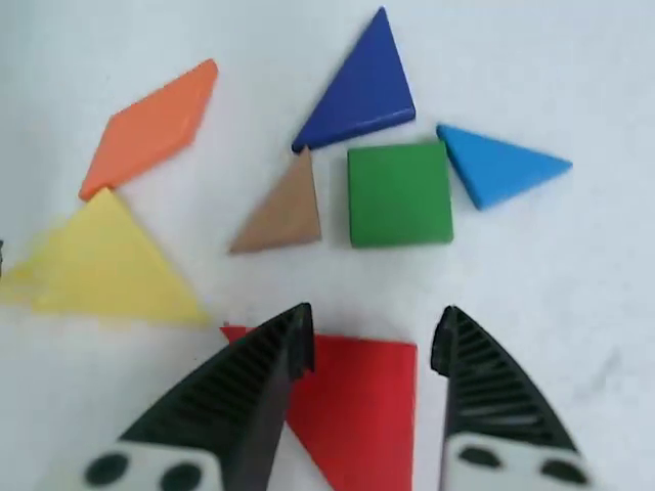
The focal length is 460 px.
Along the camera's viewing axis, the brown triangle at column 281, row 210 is 0.175 metres out.
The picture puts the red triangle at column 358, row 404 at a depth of 0.162 metres.
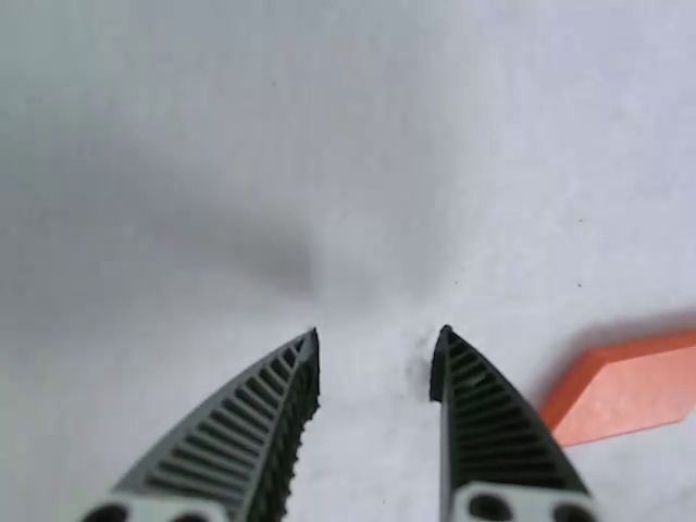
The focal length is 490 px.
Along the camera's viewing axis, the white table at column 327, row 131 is 0.132 metres out.
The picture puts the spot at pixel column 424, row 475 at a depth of 0.150 metres.
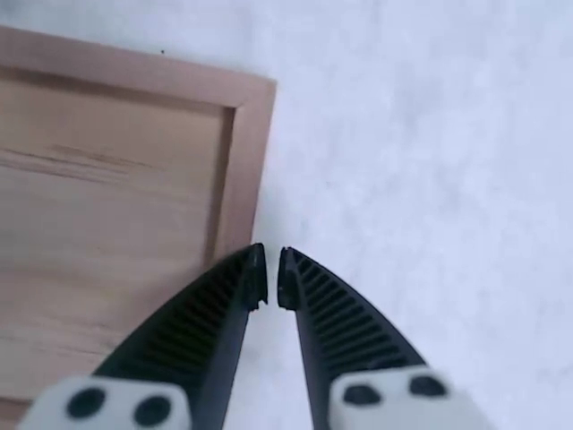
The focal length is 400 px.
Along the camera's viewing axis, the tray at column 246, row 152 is 0.134 metres out.
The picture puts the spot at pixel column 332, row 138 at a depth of 0.138 metres.
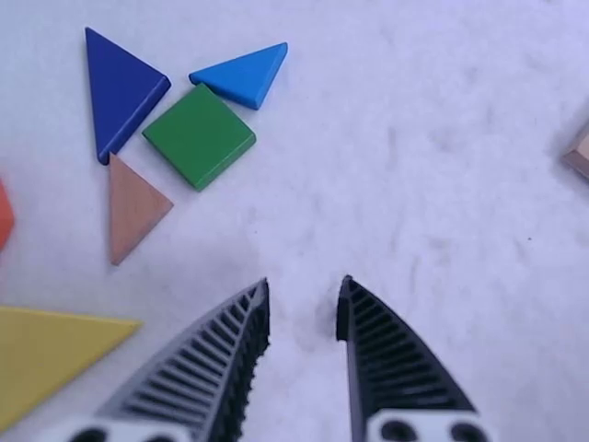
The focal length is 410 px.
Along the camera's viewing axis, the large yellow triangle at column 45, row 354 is 0.165 metres out.
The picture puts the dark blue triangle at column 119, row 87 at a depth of 0.191 metres.
